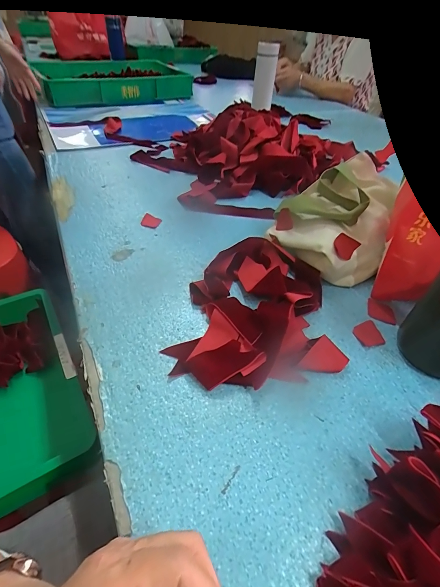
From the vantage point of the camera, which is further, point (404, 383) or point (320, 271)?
point (320, 271)

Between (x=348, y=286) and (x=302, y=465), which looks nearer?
(x=302, y=465)

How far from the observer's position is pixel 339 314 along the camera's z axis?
409 millimetres

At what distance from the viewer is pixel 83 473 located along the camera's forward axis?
462mm

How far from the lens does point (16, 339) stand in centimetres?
61.3

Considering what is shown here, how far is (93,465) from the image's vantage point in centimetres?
46.8

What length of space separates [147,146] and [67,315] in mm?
623

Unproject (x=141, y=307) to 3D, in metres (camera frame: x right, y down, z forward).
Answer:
(-0.100, 0.018, 0.392)

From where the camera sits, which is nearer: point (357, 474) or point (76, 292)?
point (357, 474)

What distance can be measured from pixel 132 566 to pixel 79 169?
2.439 feet

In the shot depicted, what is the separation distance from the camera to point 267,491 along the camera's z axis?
0.831ft

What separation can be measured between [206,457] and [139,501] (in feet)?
0.204

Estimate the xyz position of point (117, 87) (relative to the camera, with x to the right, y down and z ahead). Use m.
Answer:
(-0.346, -0.699, 1.032)

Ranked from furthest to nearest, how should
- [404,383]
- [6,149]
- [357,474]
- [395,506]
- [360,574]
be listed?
[6,149], [404,383], [357,474], [395,506], [360,574]

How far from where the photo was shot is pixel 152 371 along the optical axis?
0.327 m

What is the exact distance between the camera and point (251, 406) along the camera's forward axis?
30.7 cm

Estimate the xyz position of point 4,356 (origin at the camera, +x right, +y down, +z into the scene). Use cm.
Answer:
(-39.7, 11.5, 56.1)

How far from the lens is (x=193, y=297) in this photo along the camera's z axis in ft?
1.346

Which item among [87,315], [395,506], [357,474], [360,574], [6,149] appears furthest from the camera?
[6,149]

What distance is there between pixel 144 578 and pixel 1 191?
3.576 feet

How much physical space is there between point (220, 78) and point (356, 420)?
5.512 ft

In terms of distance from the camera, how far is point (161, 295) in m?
0.412

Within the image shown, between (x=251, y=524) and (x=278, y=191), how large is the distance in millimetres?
577
